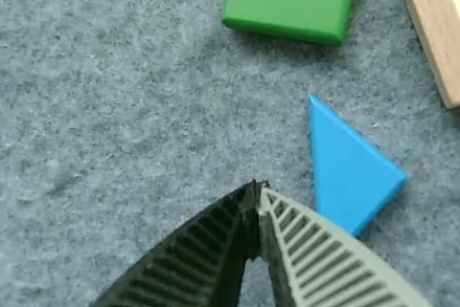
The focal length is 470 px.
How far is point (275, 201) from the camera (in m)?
0.117
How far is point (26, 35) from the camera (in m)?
0.156
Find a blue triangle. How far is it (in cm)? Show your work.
Location: (352, 171)
Edge pixels: (315, 188), (360, 135)
Span in pixels = √((360 - 315)² + (188 - 135)²) = 70 px
Physical span ≈ 1.9 cm
Distance from the camera = focal length · physical span / span in pixels = 470 · 1.9 / 70 = 12.8 cm
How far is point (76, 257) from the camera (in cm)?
14.7
